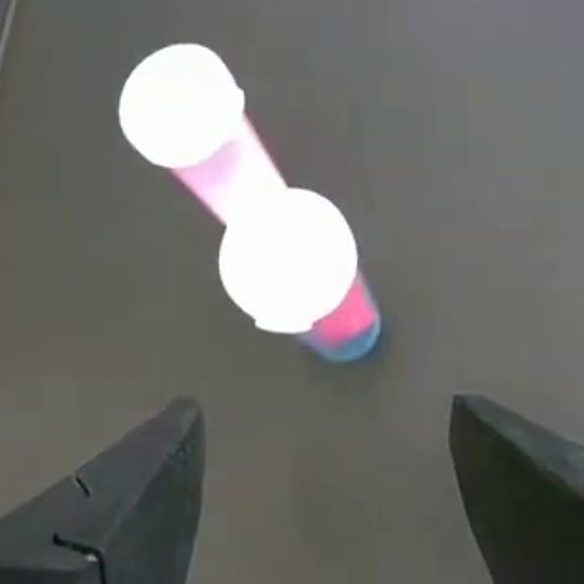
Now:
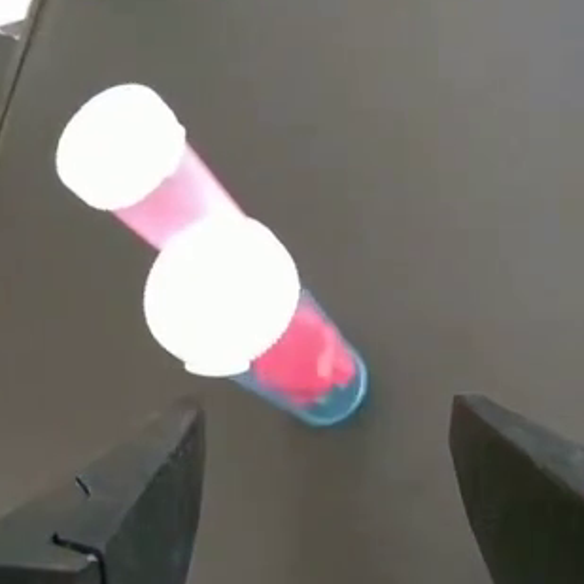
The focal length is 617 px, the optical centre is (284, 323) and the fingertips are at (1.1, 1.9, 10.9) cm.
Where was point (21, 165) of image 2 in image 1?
[29, 87]
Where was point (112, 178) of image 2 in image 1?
[174, 137]
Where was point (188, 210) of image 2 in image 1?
[242, 175]
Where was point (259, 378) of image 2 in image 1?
[313, 333]
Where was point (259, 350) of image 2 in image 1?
[320, 315]
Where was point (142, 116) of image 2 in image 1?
[204, 78]
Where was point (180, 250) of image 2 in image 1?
[249, 226]
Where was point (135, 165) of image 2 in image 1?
[196, 126]
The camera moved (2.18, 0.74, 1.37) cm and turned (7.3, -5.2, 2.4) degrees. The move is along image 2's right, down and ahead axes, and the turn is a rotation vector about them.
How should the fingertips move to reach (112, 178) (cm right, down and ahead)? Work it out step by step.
In image 1: (174, 137)
Lens distortion: small
Corrected for the turn = (174, 137) rotated by (-7.3, 5.2, -2.4) degrees = (228, 225)
Parallax in x = 228 − 112 = 116 px
Pixels from centre = 228 − 284 = -56 px
Depth = (focal length × move right − pixels from centre × move ahead) ÷ parallax = (617 × 2.18 − (-56) × 1.37) ÷ 116 = (1345.06 − (-76.72)) ÷ 116 = 1421.78 ÷ 116 = 12.3 cm
Right of the camera = (x − centre x) × depth ÷ focal length = (112 − 284) × 12.3 ÷ 617 = -3.4 cm
Down from the camera = (y − centre y) × depth ÷ focal length = (178 − 323) × 12.3 ÷ 617 = -2.9 cm
Offset = (right, down, depth) − fingertips = (-3.4, -2.9, 12.3) − (1.1, 1.9, 10.9) = (-4.5, -4.8, 1.4) cm
If I closed now, would that point be between the fingertips? no
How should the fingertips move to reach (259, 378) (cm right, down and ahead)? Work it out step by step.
In image 1: (313, 333)
Lens distortion: small
Corrected for the turn = (313, 333) rotated by (-7.3, 5.2, -2.4) degrees = (372, 410)
Parallax in x = 372 − 259 = 113 px
Pixels from centre = 372 − 284 = 88 px
Depth = (focal length × move right − pixels from centre × move ahead) ÷ parallax = (617 × 2.18 − 88 × 1.37) ÷ 113 = (1345.06 − 120.56) ÷ 113 = 1224.5 ÷ 113 = 10.8 cm
Right of the camera = (x − centre x) × depth ÷ focal length = (259 − 284) × 10.8 ÷ 617 = -0.4 cm
Down from the camera = (y − centre y) × depth ÷ focal length = (378 − 323) × 10.8 ÷ 617 = 1.0 cm
Offset = (right, down, depth) − fingertips = (-0.4, 1.0, 10.8) − (1.1, 1.9, 10.9) = (-1.5, -0.9, -0.1) cm
If I closed now, would that point be between the fingertips? yes
